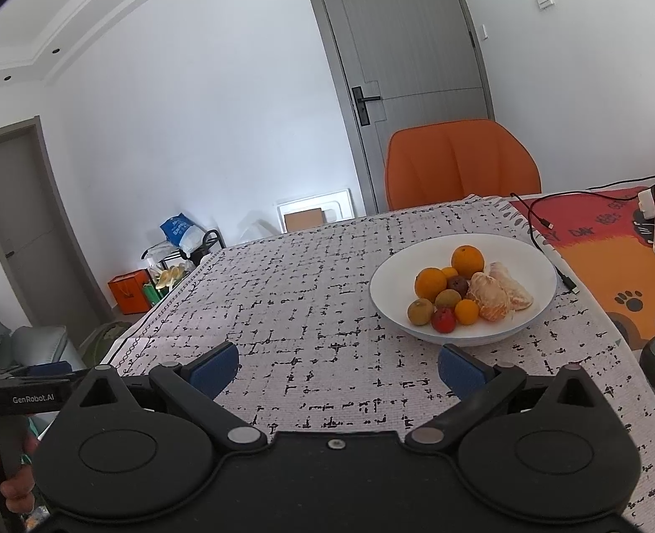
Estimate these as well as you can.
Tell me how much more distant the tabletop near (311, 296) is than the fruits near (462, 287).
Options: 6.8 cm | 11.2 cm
11.2 cm
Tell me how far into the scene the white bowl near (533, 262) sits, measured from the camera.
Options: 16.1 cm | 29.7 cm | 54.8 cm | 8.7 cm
29.7 cm
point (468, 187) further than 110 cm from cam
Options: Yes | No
No
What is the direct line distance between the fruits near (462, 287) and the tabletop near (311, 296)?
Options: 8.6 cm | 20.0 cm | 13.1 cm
20.0 cm
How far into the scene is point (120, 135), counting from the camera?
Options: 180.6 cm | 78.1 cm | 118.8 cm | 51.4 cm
180.6 cm
